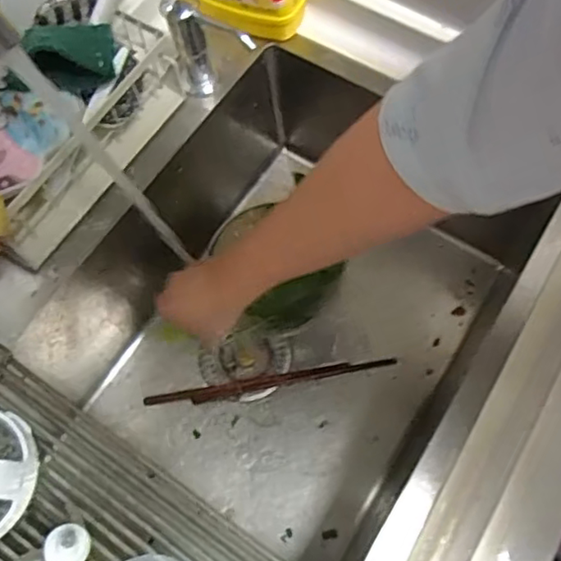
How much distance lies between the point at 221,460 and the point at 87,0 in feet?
1.643

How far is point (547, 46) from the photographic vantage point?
0.894 feet

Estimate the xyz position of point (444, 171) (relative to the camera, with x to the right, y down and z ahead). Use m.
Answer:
(0.094, -0.063, 0.345)

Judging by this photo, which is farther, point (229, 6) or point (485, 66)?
point (229, 6)

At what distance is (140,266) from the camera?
2.441 ft

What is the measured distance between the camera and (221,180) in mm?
924

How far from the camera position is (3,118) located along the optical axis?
0.499m

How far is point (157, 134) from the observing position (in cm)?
63.7

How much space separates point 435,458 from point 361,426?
21.2 centimetres

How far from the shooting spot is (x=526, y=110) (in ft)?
0.972

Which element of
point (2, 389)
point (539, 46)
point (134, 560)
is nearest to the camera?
point (539, 46)

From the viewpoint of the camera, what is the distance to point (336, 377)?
2.416 feet

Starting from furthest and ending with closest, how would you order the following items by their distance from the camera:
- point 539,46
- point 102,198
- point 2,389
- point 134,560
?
point 102,198 > point 2,389 > point 134,560 > point 539,46

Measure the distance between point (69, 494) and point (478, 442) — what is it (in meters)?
0.326

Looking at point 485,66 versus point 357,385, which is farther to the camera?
point 357,385

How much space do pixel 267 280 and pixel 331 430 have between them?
279 mm

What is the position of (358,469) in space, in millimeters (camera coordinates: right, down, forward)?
(87, 203, 700)

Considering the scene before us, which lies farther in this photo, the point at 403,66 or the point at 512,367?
the point at 403,66

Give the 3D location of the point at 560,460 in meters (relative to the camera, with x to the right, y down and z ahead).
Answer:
(0.222, 0.139, 0.501)

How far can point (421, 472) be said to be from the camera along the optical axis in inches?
19.86

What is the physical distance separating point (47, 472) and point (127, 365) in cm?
24.3

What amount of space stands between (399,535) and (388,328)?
29.6cm

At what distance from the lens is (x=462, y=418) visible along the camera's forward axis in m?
0.516
